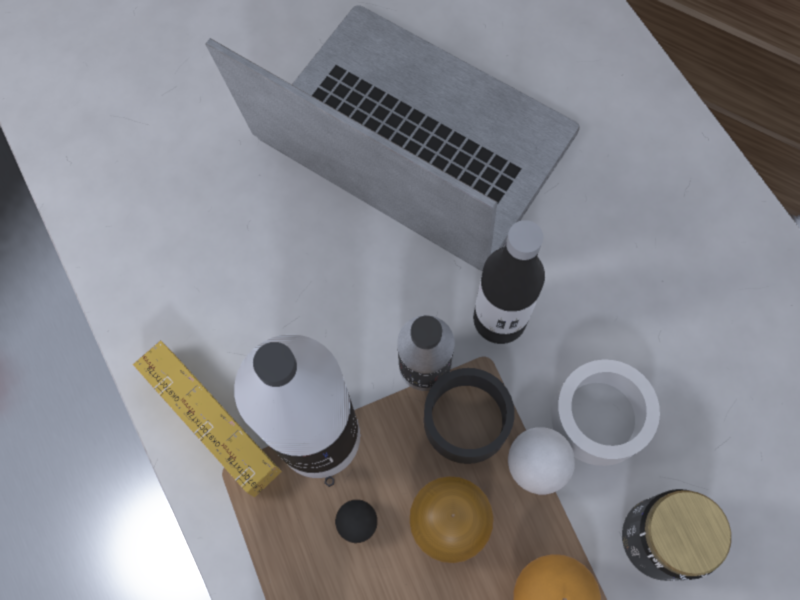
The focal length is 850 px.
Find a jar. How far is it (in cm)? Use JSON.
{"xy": [676, 536], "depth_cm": 77.7}
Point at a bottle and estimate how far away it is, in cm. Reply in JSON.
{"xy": [510, 285], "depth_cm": 79.0}
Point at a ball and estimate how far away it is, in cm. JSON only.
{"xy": [356, 521], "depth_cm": 83.9}
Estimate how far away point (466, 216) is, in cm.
82.6
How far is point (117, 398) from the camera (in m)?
1.548
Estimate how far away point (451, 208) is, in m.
0.831
